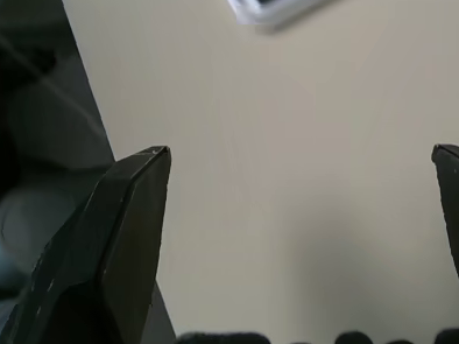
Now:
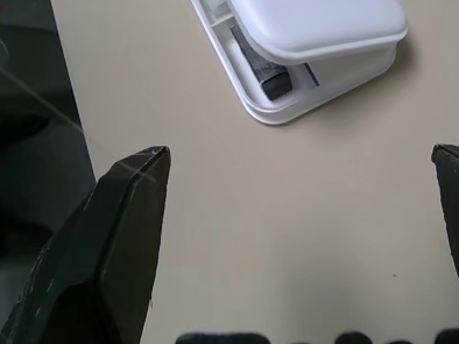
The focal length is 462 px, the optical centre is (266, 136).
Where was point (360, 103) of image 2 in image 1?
[353, 2]
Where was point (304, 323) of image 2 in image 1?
[301, 217]
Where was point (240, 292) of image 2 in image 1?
[238, 191]
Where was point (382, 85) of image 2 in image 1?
out of view
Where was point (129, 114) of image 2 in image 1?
[122, 27]
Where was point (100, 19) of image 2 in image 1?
out of view
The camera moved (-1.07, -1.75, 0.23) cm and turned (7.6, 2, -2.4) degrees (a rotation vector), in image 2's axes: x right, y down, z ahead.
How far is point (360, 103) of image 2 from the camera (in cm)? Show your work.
Match in image 1: (353, 2)
Lens distortion: small
Corrected for the turn = (353, 2) rotated by (-7.6, -2, 2.4) degrees = (338, 70)
Shift in y = 70 - 103 = -33 px
Pixels from centre = 70 - 136 = -66 px
Depth = (focal length · move down - pixels from centre · move ahead) / shift = (462 · (-1.75) - (-66) · 0.23) / (-33) = (-808.5 - (-15.18)) / (-33) = -793.32 / (-33) = 24.0 cm
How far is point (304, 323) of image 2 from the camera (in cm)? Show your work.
Match in image 1: (301, 217)
Lens distortion: small
Corrected for the turn = (301, 217) rotated by (-7.6, -2, 2.4) degrees = (281, 283)
Shift in y = 283 - 323 = -40 px
Pixels from centre = 283 - 136 = 147 px
Depth = (focal length · move down - pixels from centre · move ahead) / shift = (462 · (-1.75) - 147 · 0.23) / (-40) = (-808.5 - 33.81) / (-40) = -842.31 / (-40) = 21.1 cm
